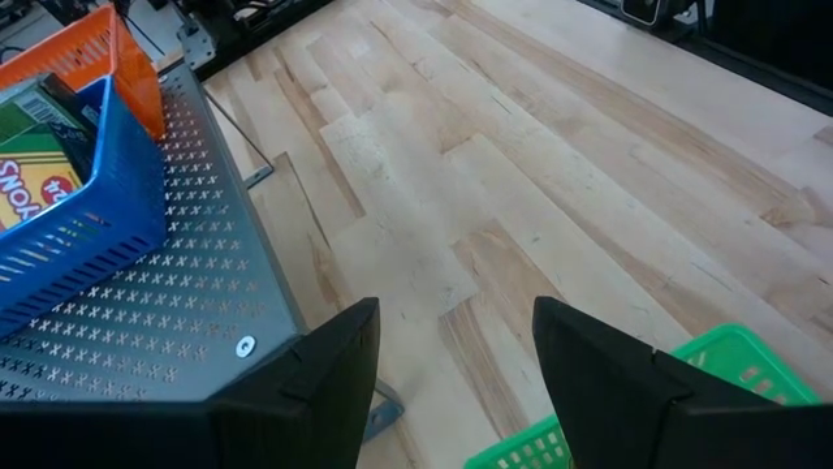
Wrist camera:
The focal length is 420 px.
Question: how much left or right till im lined up with the green basket at (726,352)
Answer: 0.138 m right

Question: Left of the end effector or right of it, where's the blue basket at (87,236)?
Answer: left

Question: What's the forward offset of the green basket at (726,352) from the fingertips along the tool axis?
Answer: 0.075 m

Question: The blue basket at (87,236): still ahead of the fingertips after they advance 0.2 m in the direction they face? Write 1 for yes and 0 for no.
Answer: 0

